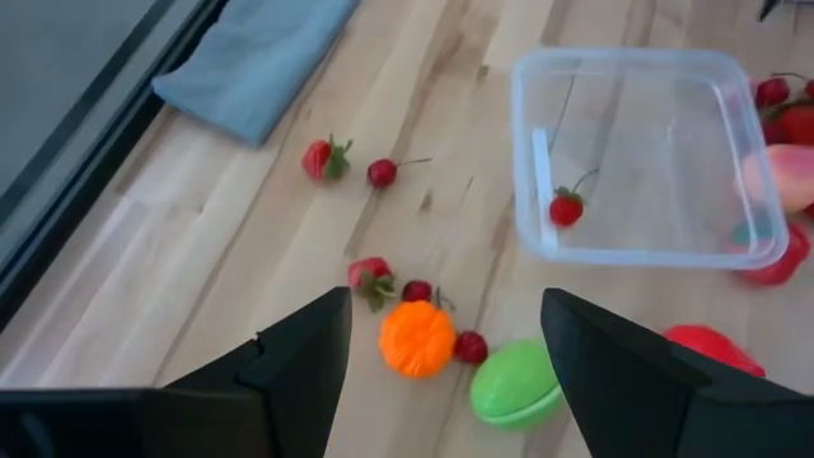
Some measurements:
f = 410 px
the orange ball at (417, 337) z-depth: 27.6 centimetres
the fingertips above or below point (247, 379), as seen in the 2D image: Above
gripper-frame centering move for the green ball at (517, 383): Right 5.8 centimetres and down 12.5 centimetres
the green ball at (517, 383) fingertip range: 18.1 centimetres
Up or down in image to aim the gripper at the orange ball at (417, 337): Down
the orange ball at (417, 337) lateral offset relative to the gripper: Left 0.6 centimetres
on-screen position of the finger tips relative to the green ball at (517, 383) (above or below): Above
